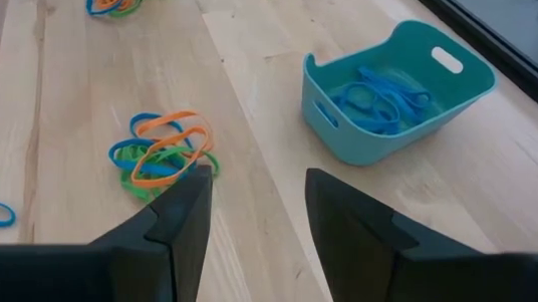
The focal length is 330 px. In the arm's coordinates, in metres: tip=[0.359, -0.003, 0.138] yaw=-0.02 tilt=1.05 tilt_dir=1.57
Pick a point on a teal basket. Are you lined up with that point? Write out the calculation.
Teal basket: pixel (400, 59)
Where the gripper would land if lowered vertically: (252, 285)
Gap right in the image ~ 0.163 m
Gap up in the image ~ 0.214 m
Image right, in the arm's axes = (cos(yaw), sin(yaw)) = (cos(-0.02), sin(-0.02)) = (1.000, -0.020)
Image up, in the arm's axes = (-sin(yaw), cos(yaw)) = (0.020, 1.000)
Move = gap right * image right + gap up * image up = 0.163 * (1.000, -0.020) + 0.214 * (0.020, 1.000) = (0.167, 0.211) m
Goal = tip + move = (0.359, -0.003) + (0.167, 0.211) = (0.526, 0.208) m
Distance to move = sqrt(0.167**2 + 0.211**2) = 0.269 m
Lined up (within 0.02 m)? 0.269 >= 0.02, so no
